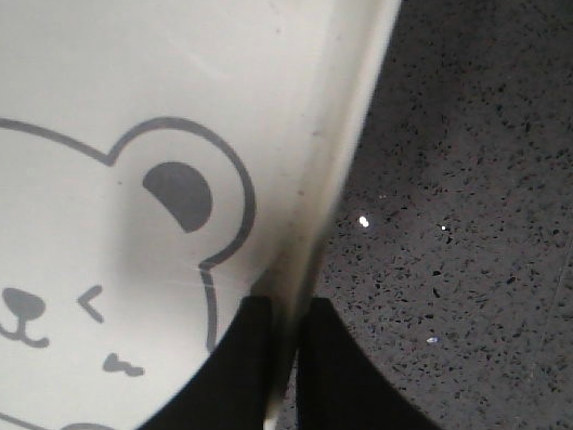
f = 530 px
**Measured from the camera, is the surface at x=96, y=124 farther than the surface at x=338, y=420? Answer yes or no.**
Yes

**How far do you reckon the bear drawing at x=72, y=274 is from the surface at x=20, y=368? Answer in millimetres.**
33

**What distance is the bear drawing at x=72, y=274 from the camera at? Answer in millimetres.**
129

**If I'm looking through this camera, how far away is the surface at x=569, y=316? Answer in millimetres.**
227

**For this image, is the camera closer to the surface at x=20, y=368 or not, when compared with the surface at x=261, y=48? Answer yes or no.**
No

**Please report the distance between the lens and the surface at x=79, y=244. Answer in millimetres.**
126

